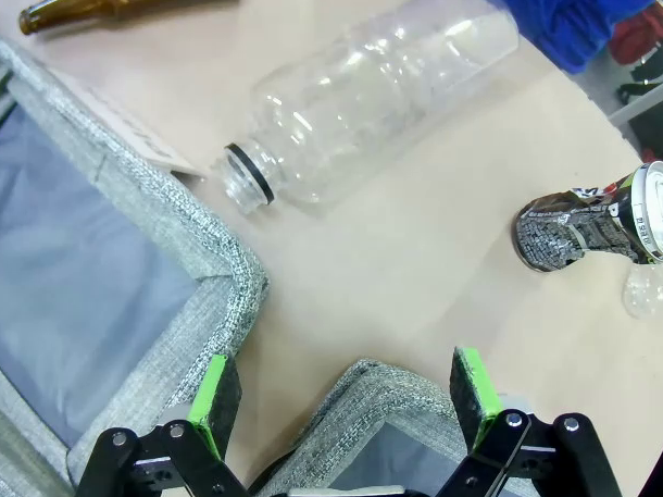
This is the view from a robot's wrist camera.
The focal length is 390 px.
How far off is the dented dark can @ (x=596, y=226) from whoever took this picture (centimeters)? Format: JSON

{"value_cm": 19.8}

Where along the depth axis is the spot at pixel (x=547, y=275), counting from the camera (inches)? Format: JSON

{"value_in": 11.1}

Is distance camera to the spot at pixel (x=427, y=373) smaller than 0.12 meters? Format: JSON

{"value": false}

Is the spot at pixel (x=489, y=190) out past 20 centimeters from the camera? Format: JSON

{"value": true}

